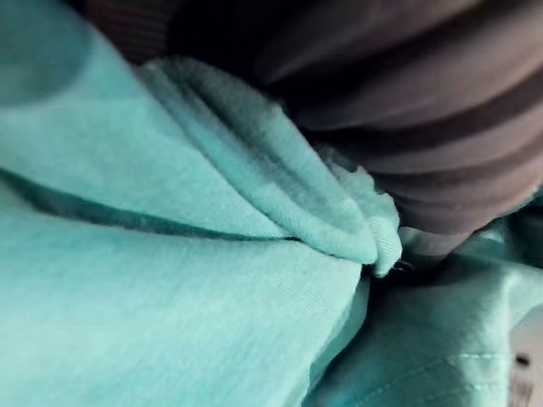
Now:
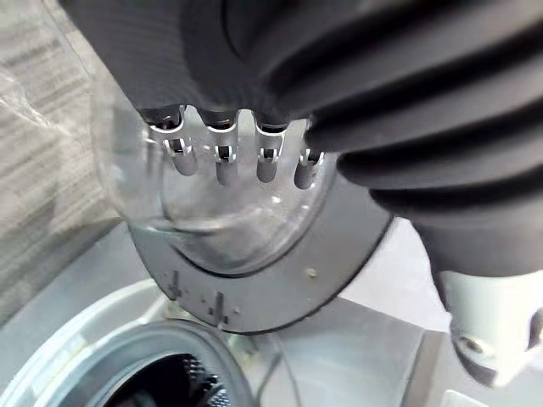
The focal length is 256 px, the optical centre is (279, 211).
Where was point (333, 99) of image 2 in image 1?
on the gripper
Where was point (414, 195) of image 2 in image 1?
on the gripper
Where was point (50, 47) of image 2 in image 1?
out of view
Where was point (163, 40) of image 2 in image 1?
moved
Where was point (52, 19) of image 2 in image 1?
out of view
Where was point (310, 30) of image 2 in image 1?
moved
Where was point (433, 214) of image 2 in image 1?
on the gripper
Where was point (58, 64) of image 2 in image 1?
out of view
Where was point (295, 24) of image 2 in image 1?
moved
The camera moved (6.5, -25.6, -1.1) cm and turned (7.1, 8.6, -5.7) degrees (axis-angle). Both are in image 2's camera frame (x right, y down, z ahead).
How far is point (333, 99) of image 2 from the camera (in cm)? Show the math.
Same point in image 1: it moves with the camera, so can't triangulate
Depth by eye ≈ 6.2 cm
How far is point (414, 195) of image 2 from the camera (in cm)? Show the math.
Same point in image 1: it moves with the camera, so can't triangulate
Depth by eye ≈ 7.3 cm
